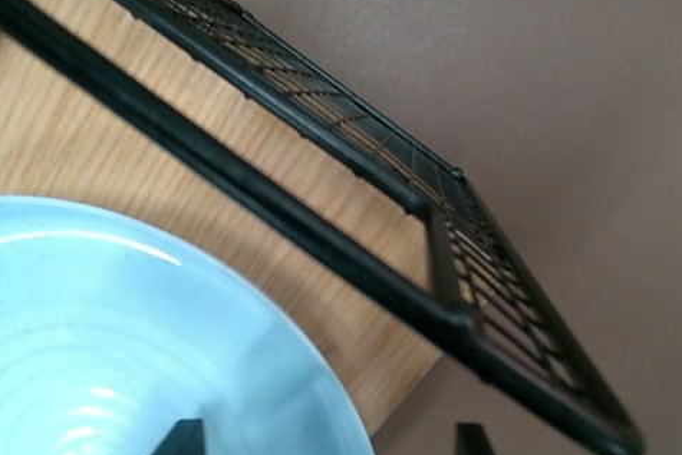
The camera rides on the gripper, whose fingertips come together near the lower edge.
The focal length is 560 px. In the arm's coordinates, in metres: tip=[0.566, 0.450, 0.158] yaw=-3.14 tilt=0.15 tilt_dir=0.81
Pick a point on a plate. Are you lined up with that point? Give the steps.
Plate: at (73, 329)
Going straight down, the gripper lands at: (333, 446)
Error right in the picture ≈ -0.071 m
Error up in the picture ≈ 0.038 m
Picture right, in the arm's axes = (cos(yaw), sin(yaw)) = (cos(-3.14), sin(-3.14)) = (-1.000, -0.002)
Picture up, in the arm's axes = (-sin(yaw), cos(yaw)) = (0.002, -1.000)
Move = error right × picture right + error up × picture up = -0.071 × (-1.000, -0.002) + 0.038 × (0.002, -1.000) = (0.071, -0.038) m
Target = tip + move = (0.566, 0.450) + (0.071, -0.038) = (0.637, 0.412) m
Length of the move = √(0.071² + (-0.038)²) = 0.081 m
Lined up (within 0.02 m)? 0.081 ≥ 0.02, so no
